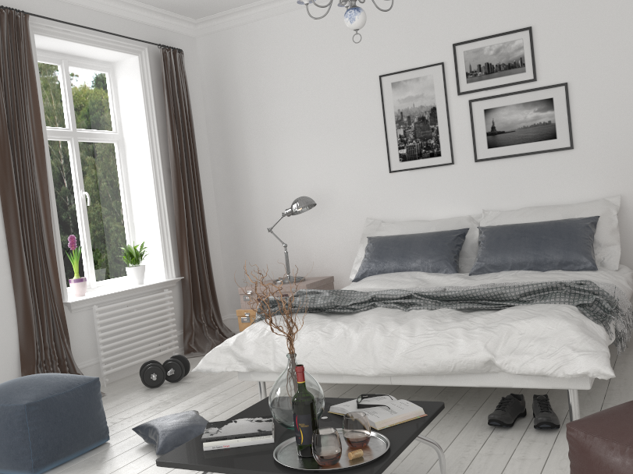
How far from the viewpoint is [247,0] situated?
20.0 feet

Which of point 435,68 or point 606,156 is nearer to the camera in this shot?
point 606,156

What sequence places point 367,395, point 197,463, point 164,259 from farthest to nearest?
point 164,259
point 367,395
point 197,463

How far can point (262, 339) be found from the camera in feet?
12.5

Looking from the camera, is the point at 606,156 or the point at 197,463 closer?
the point at 197,463

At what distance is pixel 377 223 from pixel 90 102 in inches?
103

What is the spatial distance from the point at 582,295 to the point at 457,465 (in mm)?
1122

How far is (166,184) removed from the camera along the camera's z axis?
6013mm

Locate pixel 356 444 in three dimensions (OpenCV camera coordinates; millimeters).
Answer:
(133, 697, 2320)

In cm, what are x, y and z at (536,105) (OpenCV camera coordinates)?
(164, -98, 526)

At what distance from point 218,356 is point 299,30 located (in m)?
3.36

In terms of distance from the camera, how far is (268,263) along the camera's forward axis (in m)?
6.44

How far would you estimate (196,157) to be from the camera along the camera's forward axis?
626 centimetres

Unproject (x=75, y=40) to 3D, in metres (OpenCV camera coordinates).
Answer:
(-1.84, -1.50, 5.23)

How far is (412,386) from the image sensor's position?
4217mm

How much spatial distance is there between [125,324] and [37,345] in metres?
0.93

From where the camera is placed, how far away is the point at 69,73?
5529 mm

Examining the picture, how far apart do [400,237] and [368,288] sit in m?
0.71

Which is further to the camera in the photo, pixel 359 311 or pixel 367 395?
pixel 359 311

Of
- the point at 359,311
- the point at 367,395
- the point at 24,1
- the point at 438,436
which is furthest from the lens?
the point at 24,1

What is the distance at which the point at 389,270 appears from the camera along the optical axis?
203 inches

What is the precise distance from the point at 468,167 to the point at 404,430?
3.42 metres

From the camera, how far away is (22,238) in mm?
4484
